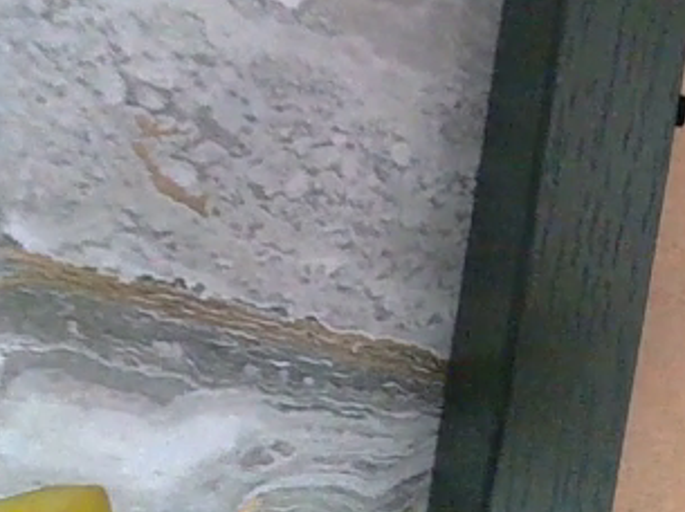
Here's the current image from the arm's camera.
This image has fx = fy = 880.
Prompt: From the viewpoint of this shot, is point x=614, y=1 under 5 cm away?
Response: no

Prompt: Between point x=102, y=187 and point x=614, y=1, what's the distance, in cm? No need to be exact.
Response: Best guess: 8 cm.

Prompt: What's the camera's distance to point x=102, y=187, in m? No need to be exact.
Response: It's roughly 0.13 m from the lens.

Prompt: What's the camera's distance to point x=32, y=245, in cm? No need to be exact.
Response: Roughly 13 cm.

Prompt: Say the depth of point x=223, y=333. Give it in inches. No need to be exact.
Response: It's roughly 5 in from the lens.

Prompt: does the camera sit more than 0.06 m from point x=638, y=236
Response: yes

